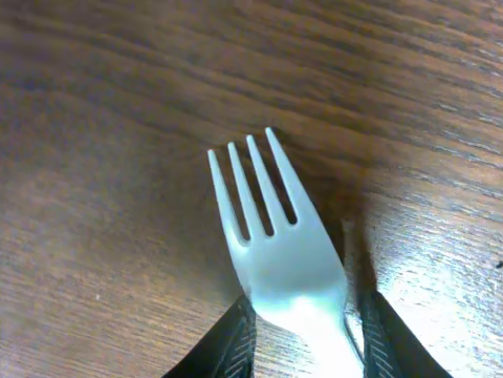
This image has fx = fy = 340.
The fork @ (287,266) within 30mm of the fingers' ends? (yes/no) Yes
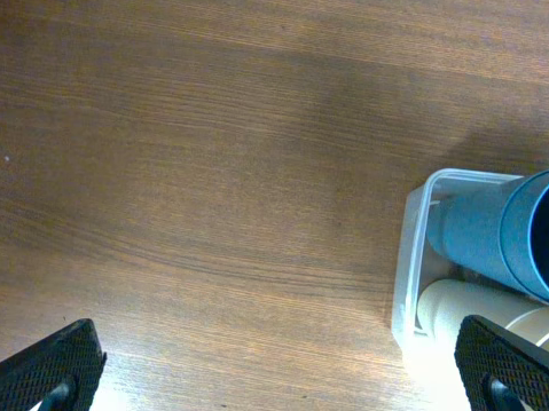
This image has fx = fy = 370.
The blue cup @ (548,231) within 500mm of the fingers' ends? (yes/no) Yes
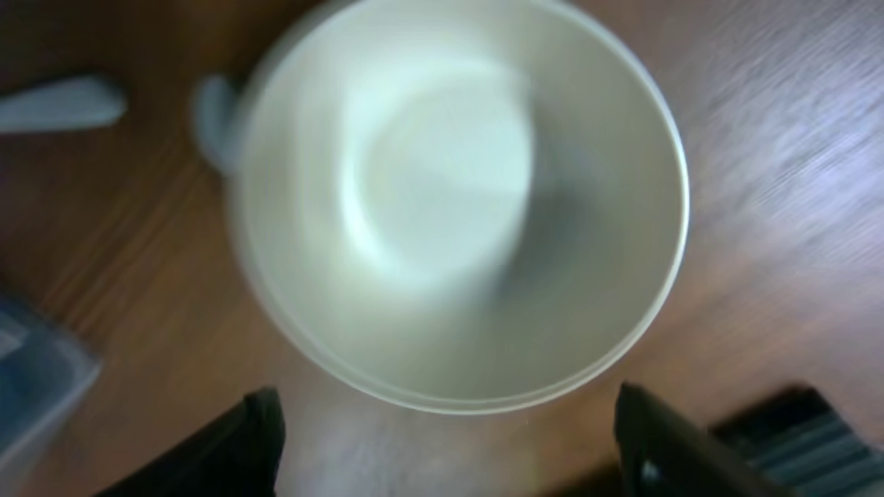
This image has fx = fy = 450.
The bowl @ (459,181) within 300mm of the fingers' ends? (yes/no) Yes
